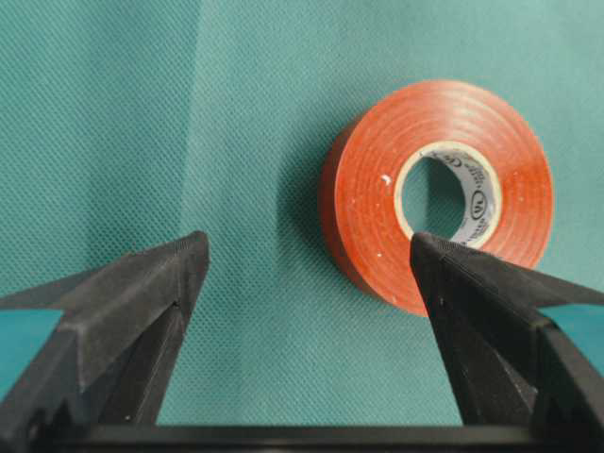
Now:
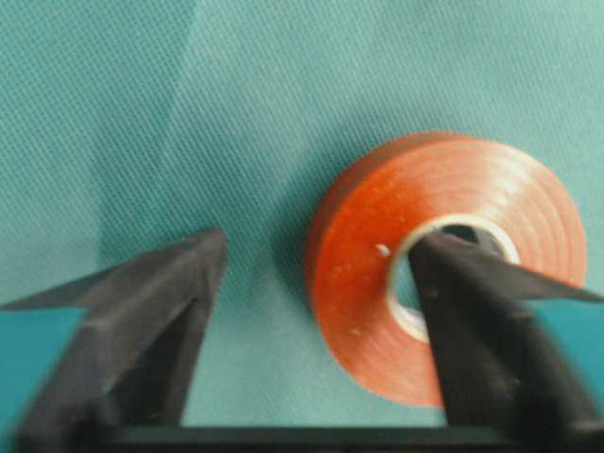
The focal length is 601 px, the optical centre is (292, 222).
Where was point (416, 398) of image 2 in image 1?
hidden
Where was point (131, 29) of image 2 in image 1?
[151, 43]
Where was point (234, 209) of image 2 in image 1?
[253, 180]
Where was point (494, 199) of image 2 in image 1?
[463, 126]
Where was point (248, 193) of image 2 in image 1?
[262, 165]
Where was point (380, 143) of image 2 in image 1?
[362, 110]
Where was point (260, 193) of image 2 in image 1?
[272, 164]
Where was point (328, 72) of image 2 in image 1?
[309, 58]
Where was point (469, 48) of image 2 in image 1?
[413, 28]
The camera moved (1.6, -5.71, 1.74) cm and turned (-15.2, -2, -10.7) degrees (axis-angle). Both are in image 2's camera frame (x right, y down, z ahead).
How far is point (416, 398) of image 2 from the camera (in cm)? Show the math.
In image 1: hidden, so can't triangulate
Depth: about 15.7 cm
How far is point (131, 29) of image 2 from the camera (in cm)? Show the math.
In image 1: (151, 43)
Lens distortion: small
With the camera's turn undone = (151, 43) rotated by (15.2, 2, 10.7) degrees = (212, -173)
Disparity in y = -173 - 29 = -202 px
Pixels from centre = -173 - 222 = -395 px
Depth = (focal length * move down - pixels from centre * move ahead) / disparity = (601 * (-5.71) - (-395) * 1.74) / (-202) = (-3431.71 - (-687.3)) / (-202) = -2744.41 / (-202) = 13.6 cm
